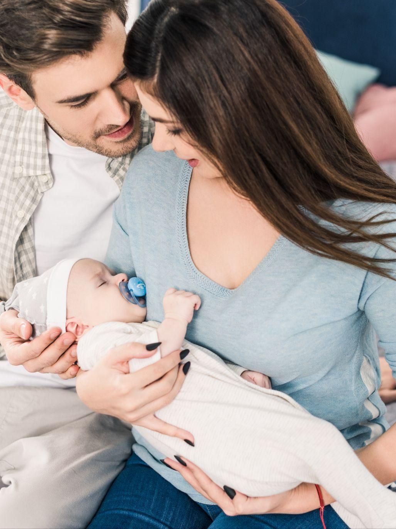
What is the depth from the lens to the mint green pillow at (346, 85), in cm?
300.2
